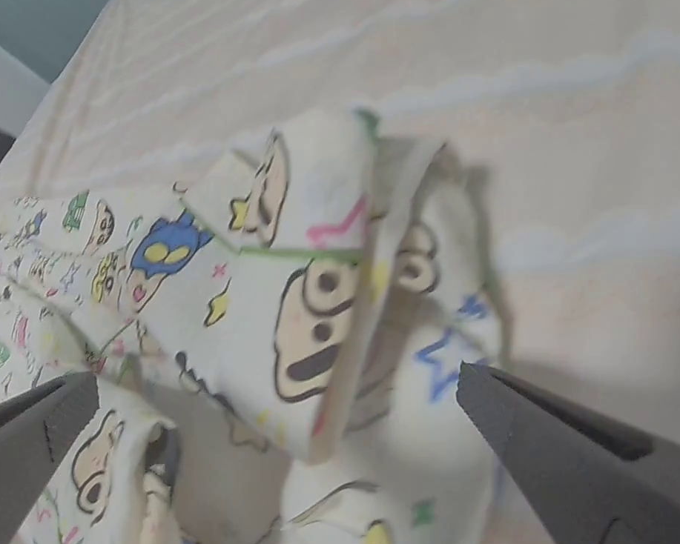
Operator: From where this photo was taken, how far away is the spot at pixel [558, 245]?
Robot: It's about 12.5 cm away.
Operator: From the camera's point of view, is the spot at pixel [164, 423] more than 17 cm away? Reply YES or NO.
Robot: NO
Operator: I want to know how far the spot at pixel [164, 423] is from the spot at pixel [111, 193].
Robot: Just about 24.6 cm.
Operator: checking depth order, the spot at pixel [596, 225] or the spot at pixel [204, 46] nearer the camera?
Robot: Should be the spot at pixel [596, 225].
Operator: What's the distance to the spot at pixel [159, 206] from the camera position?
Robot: Approximately 24.5 cm.
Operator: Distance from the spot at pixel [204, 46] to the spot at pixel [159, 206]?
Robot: About 20.5 cm.
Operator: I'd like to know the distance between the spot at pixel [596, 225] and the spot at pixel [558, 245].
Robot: I'd say 1.5 cm.
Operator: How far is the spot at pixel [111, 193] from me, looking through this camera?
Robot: It's about 28.3 cm away.
